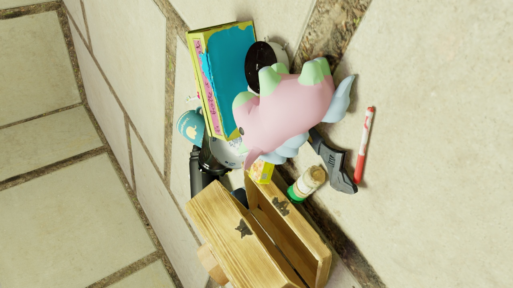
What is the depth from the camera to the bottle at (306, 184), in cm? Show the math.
Opposite edges: (290, 201), (322, 168)
Physical size across the view ~ 9.1 cm
Apparent size = sqrt((322 - 290)**2 + (201 - 168)**2) = 46 px
Focal length ~ 370 px
Distance from the camera = focal length * physical size / apparent size = 370 * 9.1 / 46 = 73.2 cm
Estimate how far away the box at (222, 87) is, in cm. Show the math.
Opposite edges: (216, 25), (238, 136)
Physical size across the view ~ 23.0 cm
Apparent size = sqrt((238 - 216)**2 + (136 - 25)**2) = 113 px
Distance from the camera = focal length * physical size / apparent size = 370 * 23.0 / 113 = 75.3 cm
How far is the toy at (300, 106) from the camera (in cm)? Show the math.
Opposite edges: (231, 106), (348, 106)
Physical size across the view ~ 19.2 cm
Apparent size = 348 - 231 = 117 px
Distance from the camera = focal length * physical size / apparent size = 370 * 19.2 / 117 = 60.7 cm
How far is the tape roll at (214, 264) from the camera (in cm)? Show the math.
Opposite edges: (199, 246), (224, 285)
Physical size across the view ~ 9.6 cm
Apparent size = sqrt((224 - 199)**2 + (285 - 246)**2) = 46 px
Distance from the camera = focal length * physical size / apparent size = 370 * 9.6 / 46 = 77.2 cm
